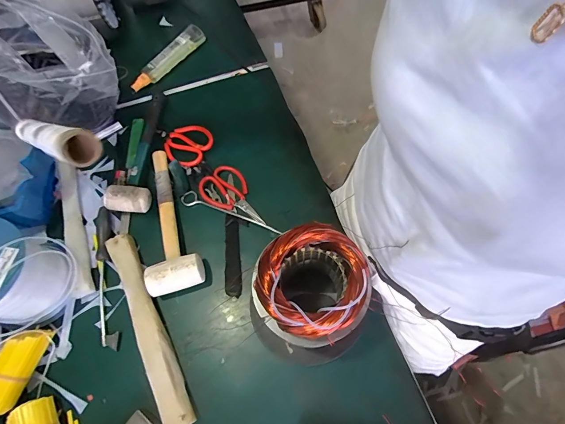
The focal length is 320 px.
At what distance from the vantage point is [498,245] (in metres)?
0.20

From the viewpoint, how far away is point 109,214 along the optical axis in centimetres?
63.6

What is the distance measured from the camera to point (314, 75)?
5.432 ft

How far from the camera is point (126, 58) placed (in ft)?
2.62

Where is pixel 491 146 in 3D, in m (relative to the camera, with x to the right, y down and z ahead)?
(0.123, -0.039, 0.176)

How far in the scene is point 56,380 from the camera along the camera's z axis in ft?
1.79

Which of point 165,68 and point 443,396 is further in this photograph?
point 443,396

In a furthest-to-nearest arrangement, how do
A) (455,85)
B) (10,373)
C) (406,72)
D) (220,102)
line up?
(220,102)
(10,373)
(406,72)
(455,85)

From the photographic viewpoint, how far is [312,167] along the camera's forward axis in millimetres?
669

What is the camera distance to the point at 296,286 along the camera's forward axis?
54.6 centimetres

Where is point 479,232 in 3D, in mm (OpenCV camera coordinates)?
(137, 14, 209)

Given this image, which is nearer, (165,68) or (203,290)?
(203,290)

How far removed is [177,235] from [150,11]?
25.09 inches

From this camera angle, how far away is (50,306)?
57.4 cm

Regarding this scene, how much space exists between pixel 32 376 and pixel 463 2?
0.72m

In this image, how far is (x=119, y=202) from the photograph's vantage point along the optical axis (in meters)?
0.62

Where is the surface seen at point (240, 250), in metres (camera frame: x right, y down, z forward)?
(-0.074, 0.070, 0.603)

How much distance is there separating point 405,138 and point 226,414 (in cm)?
49.1

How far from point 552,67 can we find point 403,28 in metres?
0.10

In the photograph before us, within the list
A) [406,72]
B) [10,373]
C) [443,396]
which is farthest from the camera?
[443,396]

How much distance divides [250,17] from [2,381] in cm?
171.6

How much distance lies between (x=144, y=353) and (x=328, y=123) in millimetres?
1277

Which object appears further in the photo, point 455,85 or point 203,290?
point 203,290
